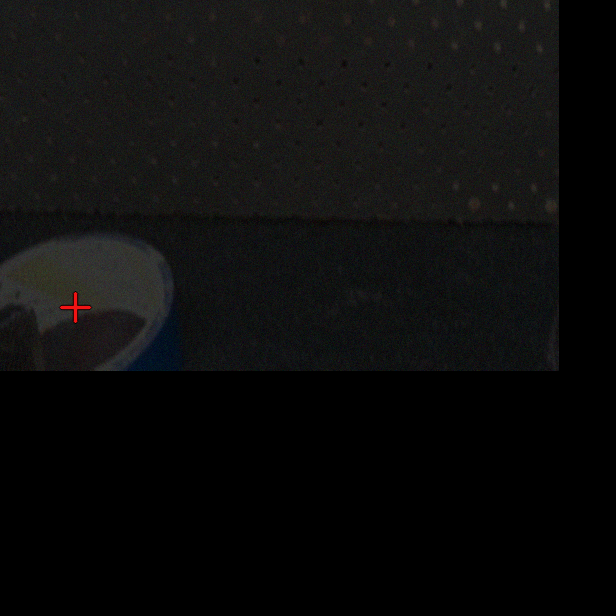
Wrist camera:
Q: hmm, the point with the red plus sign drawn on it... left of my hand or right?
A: left
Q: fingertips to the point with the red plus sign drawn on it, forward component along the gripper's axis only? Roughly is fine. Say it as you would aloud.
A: thirteen centimetres
